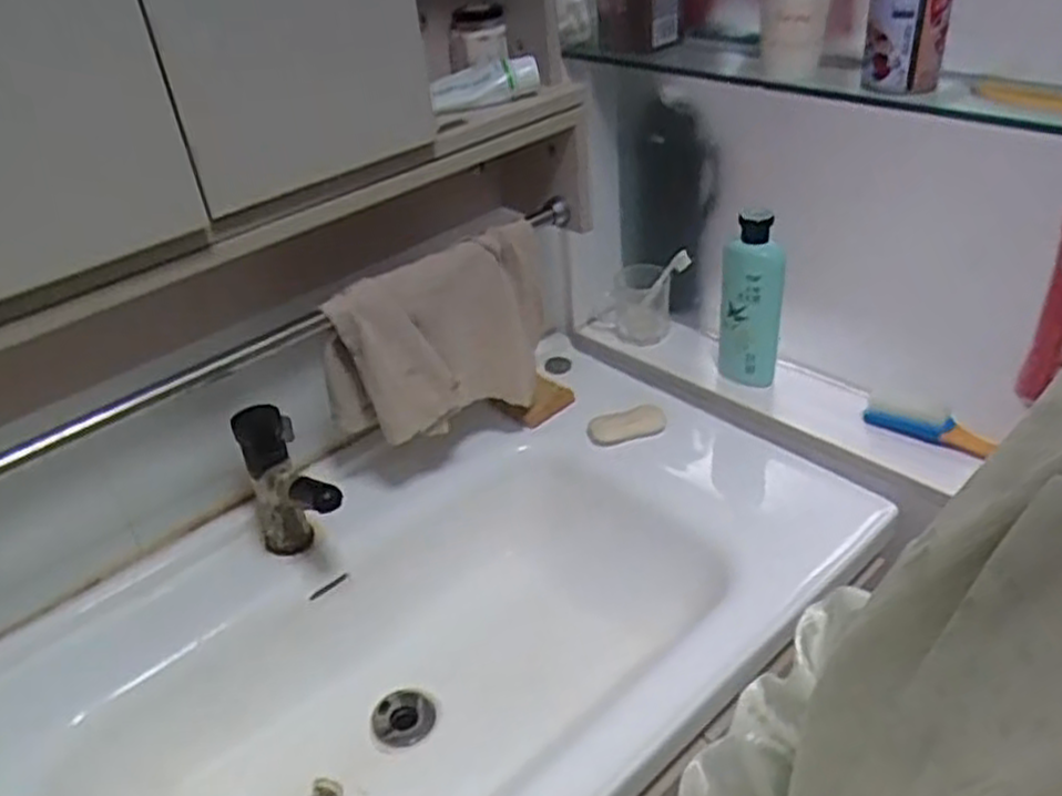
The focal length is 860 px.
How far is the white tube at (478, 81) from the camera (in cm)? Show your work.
Opposite edges: (431, 99), (538, 70)
Physical size ≈ 10.0 cm
Size in the image = sqrt((538 - 431)^2 + (99 - 70)^2) = 111 px
Depth = focal length * physical size / size in the image = 860 * 10.0 / 111 = 77.5 cm
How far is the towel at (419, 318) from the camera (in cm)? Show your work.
Opposite edges: (325, 375), (543, 305)
Physical size ≈ 23.1 cm
Size in the image = sqrt((543 - 325)^2 + (375 - 305)^2) = 229 px
Depth = focal length * physical size / size in the image = 860 * 23.1 / 229 = 86.8 cm
